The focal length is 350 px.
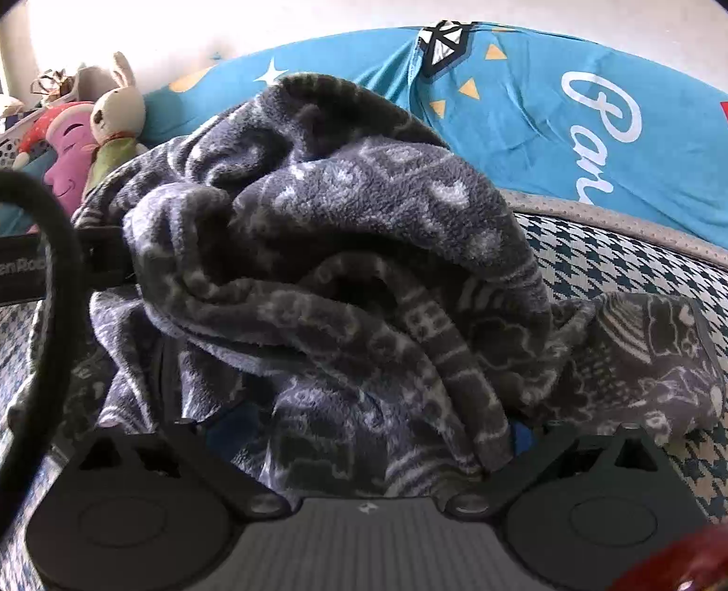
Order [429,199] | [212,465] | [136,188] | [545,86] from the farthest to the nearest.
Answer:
[545,86] > [136,188] > [429,199] > [212,465]

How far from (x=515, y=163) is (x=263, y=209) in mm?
265

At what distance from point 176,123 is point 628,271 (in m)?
0.604

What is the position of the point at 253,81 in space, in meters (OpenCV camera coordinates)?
(-0.140, -0.276, 0.371)

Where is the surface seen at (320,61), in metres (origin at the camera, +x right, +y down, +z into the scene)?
(-0.049, -0.268, 0.332)

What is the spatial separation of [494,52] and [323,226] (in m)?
0.284

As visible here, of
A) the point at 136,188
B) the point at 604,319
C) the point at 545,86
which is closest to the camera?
the point at 604,319

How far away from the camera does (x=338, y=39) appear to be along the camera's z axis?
12.74 inches

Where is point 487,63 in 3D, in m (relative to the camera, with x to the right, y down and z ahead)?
(0.115, -0.220, 0.261)

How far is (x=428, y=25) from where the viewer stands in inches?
10.97

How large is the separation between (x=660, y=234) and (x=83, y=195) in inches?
29.26

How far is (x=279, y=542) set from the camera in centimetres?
4.3

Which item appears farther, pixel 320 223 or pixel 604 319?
pixel 604 319

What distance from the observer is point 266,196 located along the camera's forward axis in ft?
0.394

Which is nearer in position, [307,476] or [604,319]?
[307,476]

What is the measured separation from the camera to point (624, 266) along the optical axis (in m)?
0.216

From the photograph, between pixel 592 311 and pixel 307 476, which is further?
pixel 592 311

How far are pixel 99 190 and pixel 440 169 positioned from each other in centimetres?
26.0

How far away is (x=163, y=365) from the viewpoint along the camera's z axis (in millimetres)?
177

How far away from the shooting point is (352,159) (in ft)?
0.386

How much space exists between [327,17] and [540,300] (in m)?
0.454

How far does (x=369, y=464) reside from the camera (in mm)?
111

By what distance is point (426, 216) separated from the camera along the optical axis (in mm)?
109
